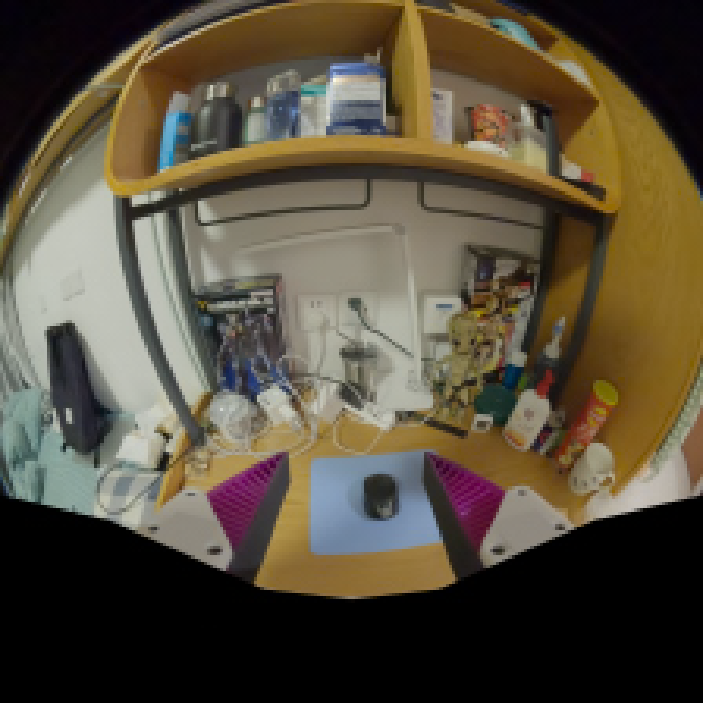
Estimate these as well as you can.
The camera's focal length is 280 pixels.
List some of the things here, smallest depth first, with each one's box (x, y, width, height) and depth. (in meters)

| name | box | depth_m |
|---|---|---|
| black computer mouse | [364, 474, 35, 47] | 0.409 |
| blue mouse pad | [311, 452, 132, 103] | 0.409 |
| white power strip | [345, 402, 50, 28] | 0.591 |
| gold robot figurine | [436, 311, 41, 110] | 0.596 |

